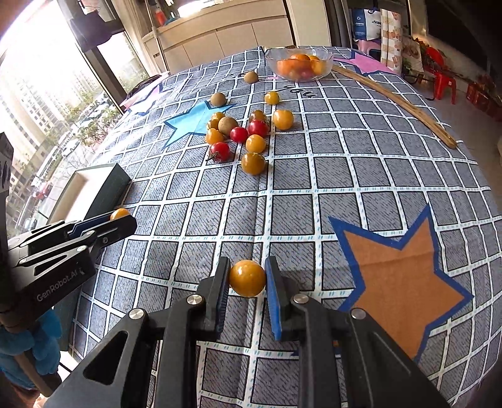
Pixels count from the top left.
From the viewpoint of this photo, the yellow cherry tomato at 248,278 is 11 centimeters away.
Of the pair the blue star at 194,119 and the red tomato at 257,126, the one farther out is the blue star.
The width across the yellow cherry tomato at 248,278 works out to 2 centimeters.
